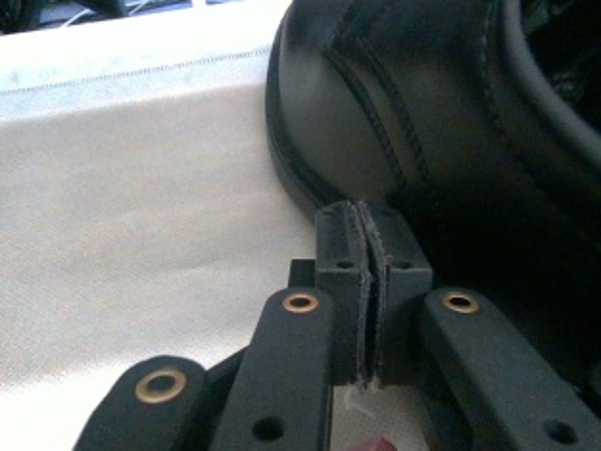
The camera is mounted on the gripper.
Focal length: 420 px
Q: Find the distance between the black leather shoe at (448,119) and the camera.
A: ~0.078m
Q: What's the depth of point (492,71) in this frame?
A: ~0.067m
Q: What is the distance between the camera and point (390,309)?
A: ~0.078m
